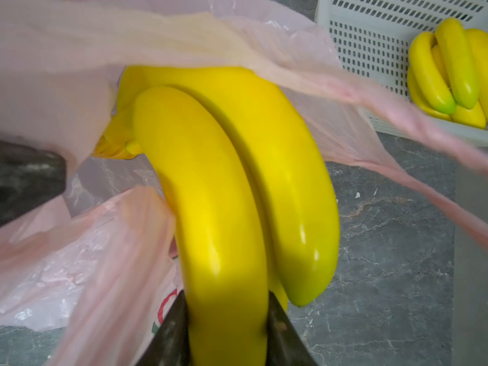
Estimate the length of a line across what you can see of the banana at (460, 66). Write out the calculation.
Actual span ≈ 12.7 cm
Edges: (446, 19), (472, 108)
Apparent span = √((472 - 446)² + (108 - 19)²) = 93 px
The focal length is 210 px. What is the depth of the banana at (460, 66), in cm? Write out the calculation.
Depth = focal length × actual span / apparent span = 210 × 12.7 / 93 = 28.7 cm
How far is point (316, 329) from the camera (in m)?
0.298
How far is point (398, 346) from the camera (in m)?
0.310
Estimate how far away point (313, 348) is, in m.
0.294
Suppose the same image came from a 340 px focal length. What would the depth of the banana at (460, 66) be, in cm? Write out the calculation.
Depth = focal length × actual span / apparent span = 340 × 12.7 / 93 = 46.4 cm
